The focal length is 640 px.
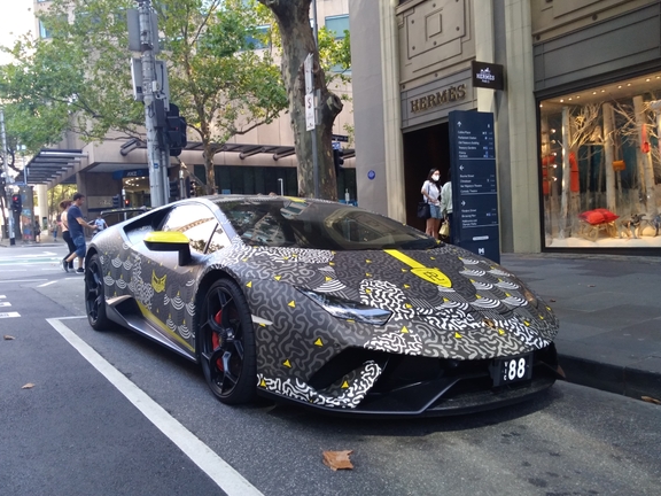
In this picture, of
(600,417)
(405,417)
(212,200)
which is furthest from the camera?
(212,200)

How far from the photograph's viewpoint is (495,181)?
7.74m

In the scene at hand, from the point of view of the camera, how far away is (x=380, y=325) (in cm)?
315

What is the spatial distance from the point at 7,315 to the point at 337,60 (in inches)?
787

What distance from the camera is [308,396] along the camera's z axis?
320 cm

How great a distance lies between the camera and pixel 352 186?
1795 inches

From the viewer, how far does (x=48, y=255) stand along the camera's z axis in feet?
71.9

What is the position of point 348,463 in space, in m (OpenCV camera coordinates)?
(0.08, 1.00, 2.95)

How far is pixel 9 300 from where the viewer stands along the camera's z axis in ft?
28.9

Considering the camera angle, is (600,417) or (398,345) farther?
(600,417)

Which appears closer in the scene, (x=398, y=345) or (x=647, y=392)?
(x=398, y=345)

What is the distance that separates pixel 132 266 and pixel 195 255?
4.10ft

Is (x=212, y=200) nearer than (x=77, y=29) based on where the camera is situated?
Yes

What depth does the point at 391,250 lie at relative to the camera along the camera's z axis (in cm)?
414

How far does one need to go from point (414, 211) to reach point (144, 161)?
24024 mm

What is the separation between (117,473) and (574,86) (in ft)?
34.4

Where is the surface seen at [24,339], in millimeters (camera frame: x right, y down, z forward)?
(-2879, 859, 5938)

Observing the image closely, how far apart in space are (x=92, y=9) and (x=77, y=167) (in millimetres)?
17516

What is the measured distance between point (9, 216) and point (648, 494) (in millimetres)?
45592

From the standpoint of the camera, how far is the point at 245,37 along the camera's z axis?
76.2ft

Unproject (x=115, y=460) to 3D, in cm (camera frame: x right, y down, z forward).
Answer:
(-104, 103, 305)

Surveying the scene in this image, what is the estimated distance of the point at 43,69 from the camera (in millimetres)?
24385

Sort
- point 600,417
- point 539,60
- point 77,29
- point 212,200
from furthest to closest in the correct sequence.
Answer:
point 77,29 → point 539,60 → point 212,200 → point 600,417
